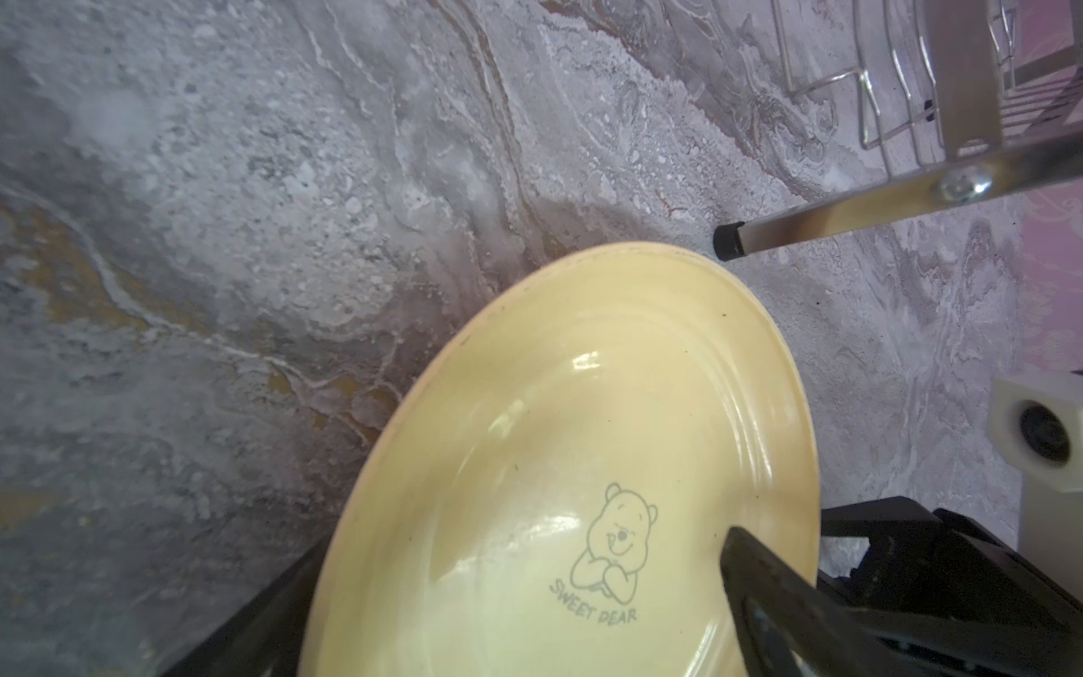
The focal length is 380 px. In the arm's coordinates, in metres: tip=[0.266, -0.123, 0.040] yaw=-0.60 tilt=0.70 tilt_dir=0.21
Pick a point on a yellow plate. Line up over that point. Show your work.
Yellow plate: pixel (603, 426)
Spot straight below the gripper: (498, 518)
Gap right in the image ~ 0.039 m
Gap up in the image ~ 0.021 m
Image right, in the arm's axes = (cos(yaw), sin(yaw)) = (cos(-0.60), sin(-0.60)) = (0.825, -0.565)
Image up, in the arm's axes = (-sin(yaw), cos(yaw)) = (0.565, 0.825)
Move = gap right * image right + gap up * image up = 0.039 * (0.825, -0.565) + 0.021 * (0.565, 0.825) = (0.044, -0.005) m
New position = tip + move = (0.266, -0.123) + (0.044, -0.005) = (0.310, -0.128) m
Length of the move = sqrt(0.044**2 + (-0.005)**2) = 0.044 m
Lined up before moving (within 0.02 m)? 0.044 >= 0.02, so no
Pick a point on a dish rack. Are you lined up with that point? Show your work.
Dish rack: pixel (972, 128)
Spot straight below the gripper: (498, 518)
Gap right in the image ~ 0.121 m
Gap up in the image ~ 0.108 m
Image right, in the arm's axes = (cos(yaw), sin(yaw)) = (cos(-0.60), sin(-0.60)) = (0.825, -0.565)
Image up, in the arm's axes = (-sin(yaw), cos(yaw)) = (0.565, 0.825)
Move = gap right * image right + gap up * image up = 0.121 * (0.825, -0.565) + 0.108 * (0.565, 0.825) = (0.161, 0.021) m
New position = tip + move = (0.266, -0.123) + (0.161, 0.021) = (0.427, -0.102) m
Length of the move = sqrt(0.161**2 + 0.021**2) = 0.162 m
Lined up (within 0.02 m)? 0.162 >= 0.02, so no
